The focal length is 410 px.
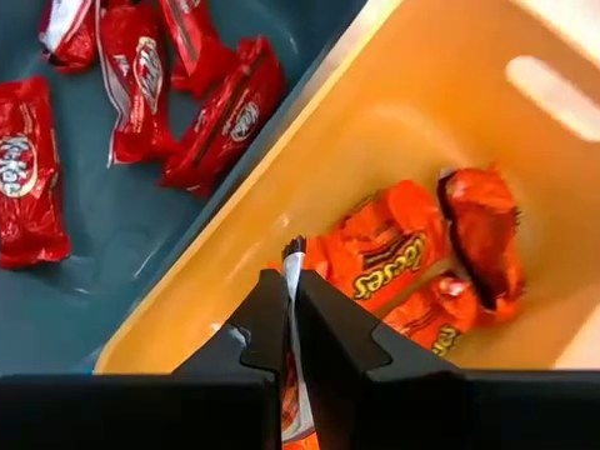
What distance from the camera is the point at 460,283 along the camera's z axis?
19.5 cm

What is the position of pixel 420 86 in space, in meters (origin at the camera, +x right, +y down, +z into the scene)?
(0.055, -0.064, 0.193)

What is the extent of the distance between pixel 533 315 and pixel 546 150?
0.237ft

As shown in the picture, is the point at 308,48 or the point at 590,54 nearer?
the point at 590,54

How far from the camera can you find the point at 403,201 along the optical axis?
199mm

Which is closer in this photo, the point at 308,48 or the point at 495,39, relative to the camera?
the point at 495,39

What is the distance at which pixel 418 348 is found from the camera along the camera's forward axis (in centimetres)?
6.9

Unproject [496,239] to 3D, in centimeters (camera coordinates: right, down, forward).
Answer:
(8.8, 0.6, 19.3)

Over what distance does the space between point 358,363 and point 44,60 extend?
0.697 ft

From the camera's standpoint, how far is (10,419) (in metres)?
0.031

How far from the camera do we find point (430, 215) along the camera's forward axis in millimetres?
200

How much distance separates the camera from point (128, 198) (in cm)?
19.3

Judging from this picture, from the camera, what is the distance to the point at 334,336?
7.2cm

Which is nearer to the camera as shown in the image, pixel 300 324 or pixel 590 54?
pixel 300 324

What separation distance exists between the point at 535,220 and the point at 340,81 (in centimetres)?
12.5

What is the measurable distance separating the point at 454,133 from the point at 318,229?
82mm

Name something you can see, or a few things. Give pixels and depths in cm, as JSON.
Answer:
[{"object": "wrapper", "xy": [294, 270], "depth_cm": 10.4}, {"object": "yellow bin", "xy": [561, 238], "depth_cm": 19.3}]

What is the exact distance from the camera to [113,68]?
0.603ft
